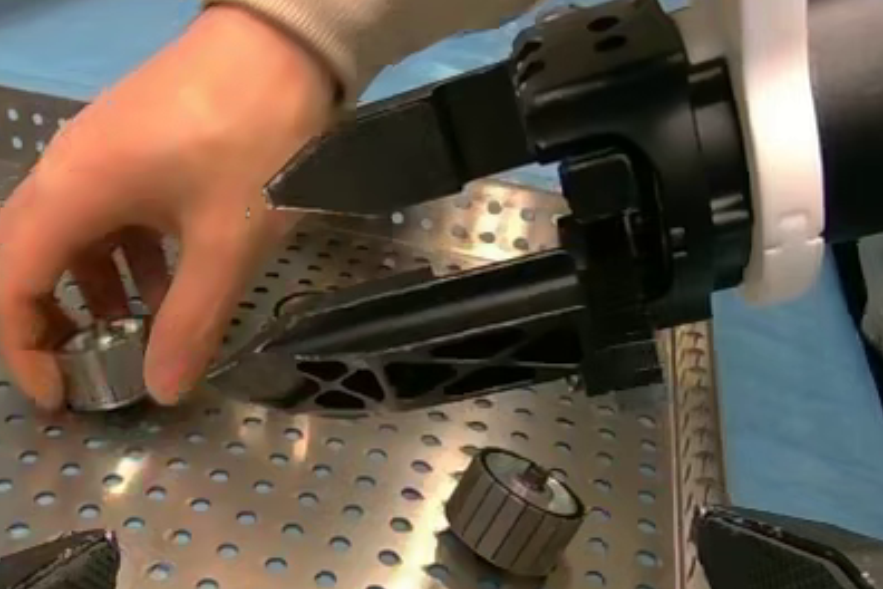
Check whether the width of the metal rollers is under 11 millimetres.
no

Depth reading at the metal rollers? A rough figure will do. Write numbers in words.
two hundred seventy-nine millimetres

